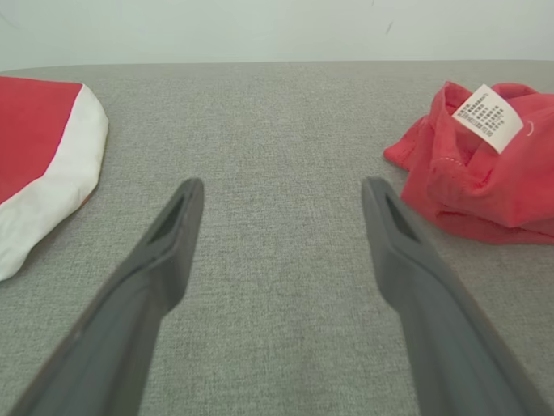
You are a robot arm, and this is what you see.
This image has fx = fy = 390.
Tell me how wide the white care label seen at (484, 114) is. 1.3 in
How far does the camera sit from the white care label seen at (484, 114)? 8.6 in
